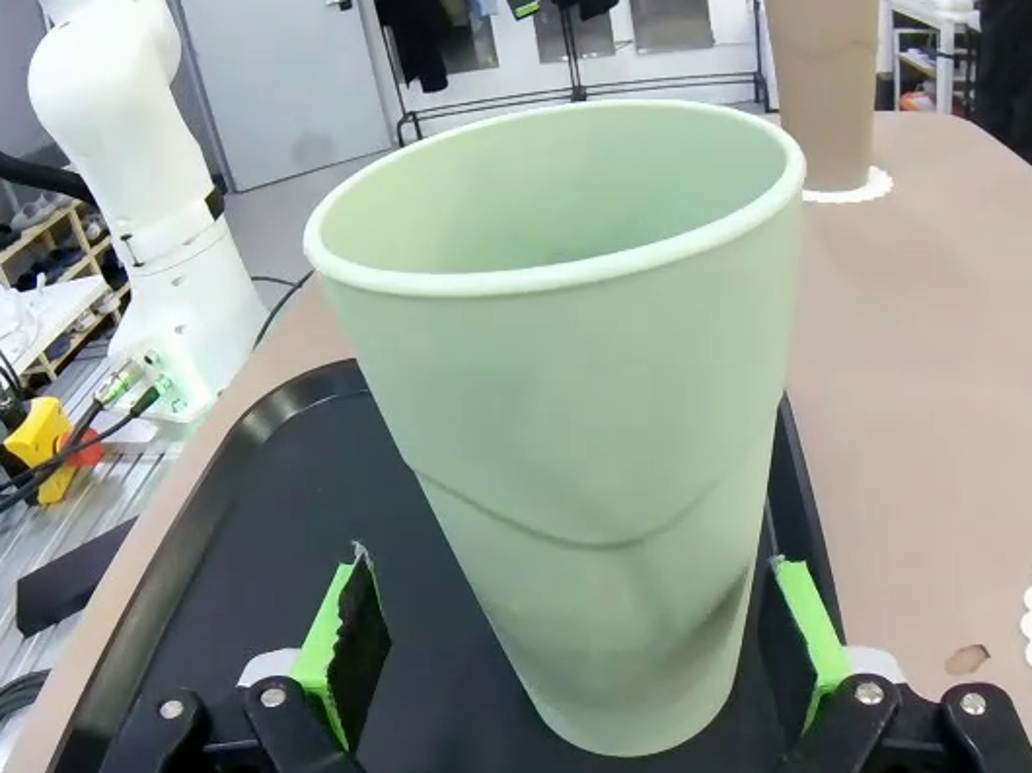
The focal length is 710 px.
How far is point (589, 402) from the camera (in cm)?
9.5
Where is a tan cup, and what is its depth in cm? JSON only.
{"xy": [820, 14], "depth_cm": 40.1}
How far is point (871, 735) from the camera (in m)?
0.080
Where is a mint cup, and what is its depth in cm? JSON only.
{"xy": [561, 285], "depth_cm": 8.4}
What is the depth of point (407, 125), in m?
3.767
